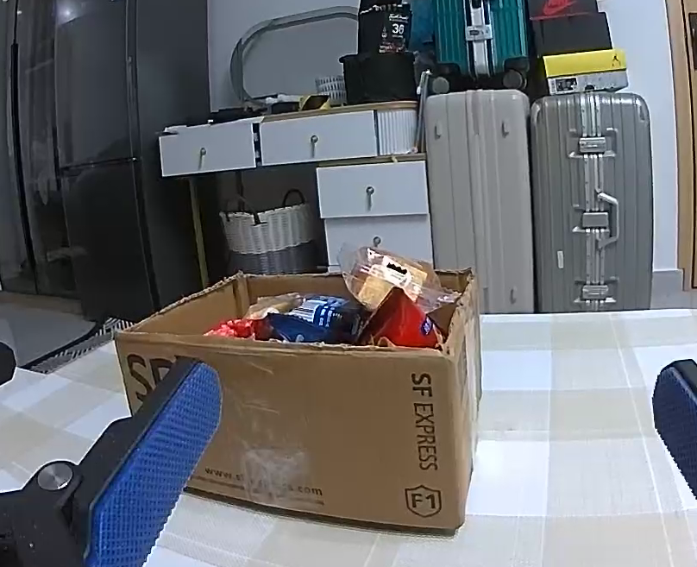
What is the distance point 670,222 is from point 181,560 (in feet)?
7.469

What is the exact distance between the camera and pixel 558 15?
1538mm

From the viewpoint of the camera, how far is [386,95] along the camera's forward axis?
172.0cm

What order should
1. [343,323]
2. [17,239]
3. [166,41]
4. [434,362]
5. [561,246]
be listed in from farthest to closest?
[17,239] → [166,41] → [561,246] → [343,323] → [434,362]

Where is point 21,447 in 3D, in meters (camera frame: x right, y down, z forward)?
(-0.286, 0.148, 0.379)

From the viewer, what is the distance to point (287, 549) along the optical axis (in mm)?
273

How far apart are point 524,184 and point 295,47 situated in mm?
1277

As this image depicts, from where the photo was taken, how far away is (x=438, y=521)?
0.274 meters

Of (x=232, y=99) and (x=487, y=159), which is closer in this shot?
(x=487, y=159)

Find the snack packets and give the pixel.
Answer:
(353,316)

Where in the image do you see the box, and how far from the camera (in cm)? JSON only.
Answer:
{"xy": [327, 414], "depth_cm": 27.2}

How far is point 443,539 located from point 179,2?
2.523 metres

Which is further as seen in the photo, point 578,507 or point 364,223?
point 364,223

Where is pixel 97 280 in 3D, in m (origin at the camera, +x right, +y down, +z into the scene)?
(-1.214, 0.019, 2.357)

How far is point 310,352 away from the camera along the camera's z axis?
26.4cm

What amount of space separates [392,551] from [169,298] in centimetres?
215.4

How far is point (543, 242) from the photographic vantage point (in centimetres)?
160.6

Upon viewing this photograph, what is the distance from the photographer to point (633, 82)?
183.0 cm

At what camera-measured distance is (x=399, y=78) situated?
1703 millimetres
